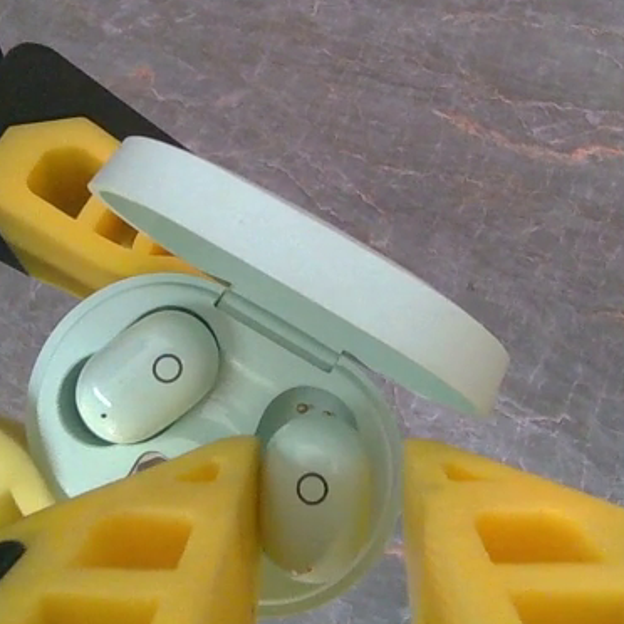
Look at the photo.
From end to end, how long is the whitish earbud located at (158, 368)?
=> 2.2 cm
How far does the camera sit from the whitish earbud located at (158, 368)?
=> 9.5 cm
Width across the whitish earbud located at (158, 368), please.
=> 1.5 cm
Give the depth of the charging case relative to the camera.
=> 7.8 cm
